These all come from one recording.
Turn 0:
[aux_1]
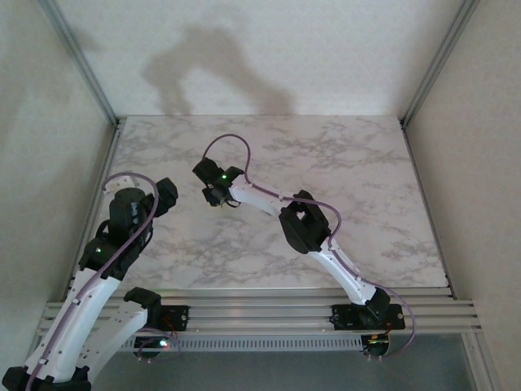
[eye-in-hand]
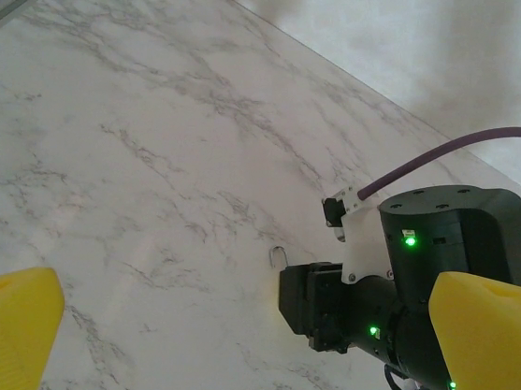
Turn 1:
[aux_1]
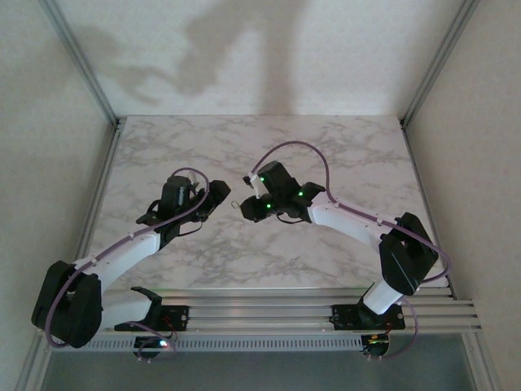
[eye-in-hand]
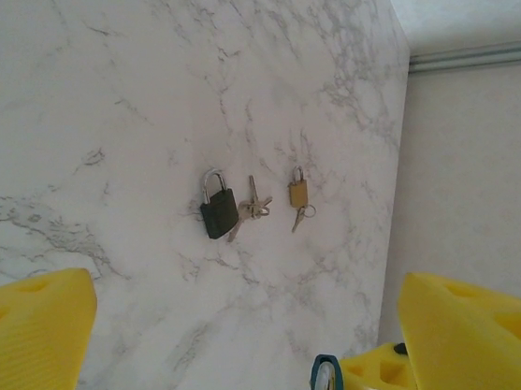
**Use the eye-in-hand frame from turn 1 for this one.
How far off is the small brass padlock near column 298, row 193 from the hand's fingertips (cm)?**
29.8

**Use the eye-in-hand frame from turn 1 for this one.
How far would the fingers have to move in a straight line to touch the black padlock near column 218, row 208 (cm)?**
18.2

